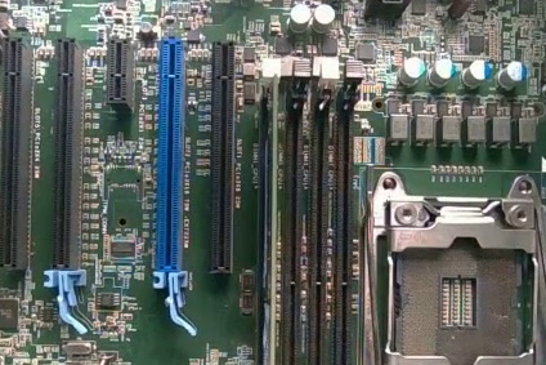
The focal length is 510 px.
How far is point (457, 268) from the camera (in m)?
0.206
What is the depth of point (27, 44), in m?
0.201
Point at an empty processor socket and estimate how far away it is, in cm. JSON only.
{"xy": [462, 288], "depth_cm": 20.7}
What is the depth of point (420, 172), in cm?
20.9
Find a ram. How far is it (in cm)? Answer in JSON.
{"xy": [268, 256], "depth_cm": 20.1}
